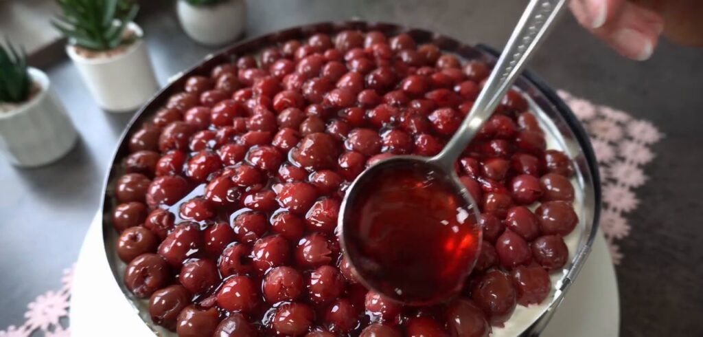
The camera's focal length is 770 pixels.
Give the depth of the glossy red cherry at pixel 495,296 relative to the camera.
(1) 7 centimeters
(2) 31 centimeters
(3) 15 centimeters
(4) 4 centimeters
2
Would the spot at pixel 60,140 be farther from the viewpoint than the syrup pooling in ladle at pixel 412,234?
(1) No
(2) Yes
2
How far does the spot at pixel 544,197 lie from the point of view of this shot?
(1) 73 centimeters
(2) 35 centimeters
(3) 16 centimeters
2
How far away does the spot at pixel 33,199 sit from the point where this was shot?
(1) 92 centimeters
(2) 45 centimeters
2
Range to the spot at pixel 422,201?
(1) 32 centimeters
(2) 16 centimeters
1
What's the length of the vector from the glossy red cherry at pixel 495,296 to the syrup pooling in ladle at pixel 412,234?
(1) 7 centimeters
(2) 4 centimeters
2
